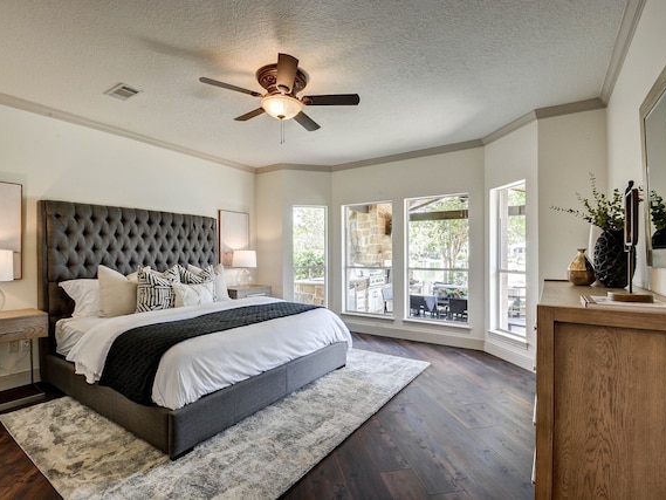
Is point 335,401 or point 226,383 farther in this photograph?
point 335,401

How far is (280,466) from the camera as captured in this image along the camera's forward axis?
2166mm

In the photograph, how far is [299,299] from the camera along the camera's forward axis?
5.82 metres

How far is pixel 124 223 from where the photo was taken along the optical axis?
4.07m

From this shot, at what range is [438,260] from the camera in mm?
5048

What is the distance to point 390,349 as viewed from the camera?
4678 mm

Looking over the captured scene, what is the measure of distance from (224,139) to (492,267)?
12.5 ft

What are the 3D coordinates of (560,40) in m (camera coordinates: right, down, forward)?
(1.59, -1.46, 2.43)

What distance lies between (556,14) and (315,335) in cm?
305

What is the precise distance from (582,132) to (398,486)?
3.56 m

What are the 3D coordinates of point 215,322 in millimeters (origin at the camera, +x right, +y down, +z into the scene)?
(-1003, 623, 2990)

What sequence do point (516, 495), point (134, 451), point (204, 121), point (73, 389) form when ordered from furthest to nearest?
point (204, 121), point (73, 389), point (134, 451), point (516, 495)

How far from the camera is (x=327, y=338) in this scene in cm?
358

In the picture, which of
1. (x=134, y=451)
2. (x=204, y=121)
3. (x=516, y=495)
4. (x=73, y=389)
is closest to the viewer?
(x=516, y=495)

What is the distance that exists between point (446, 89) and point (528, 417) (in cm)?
287

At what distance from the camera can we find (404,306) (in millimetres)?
5236

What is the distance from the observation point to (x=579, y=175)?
3.44 meters

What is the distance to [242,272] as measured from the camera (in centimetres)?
564

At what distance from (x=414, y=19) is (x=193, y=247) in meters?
3.85

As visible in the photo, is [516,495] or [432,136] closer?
[516,495]

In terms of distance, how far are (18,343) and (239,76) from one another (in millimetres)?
3227

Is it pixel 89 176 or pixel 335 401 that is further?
pixel 89 176

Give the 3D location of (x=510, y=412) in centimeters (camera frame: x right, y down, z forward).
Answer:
(147, 135, 288)
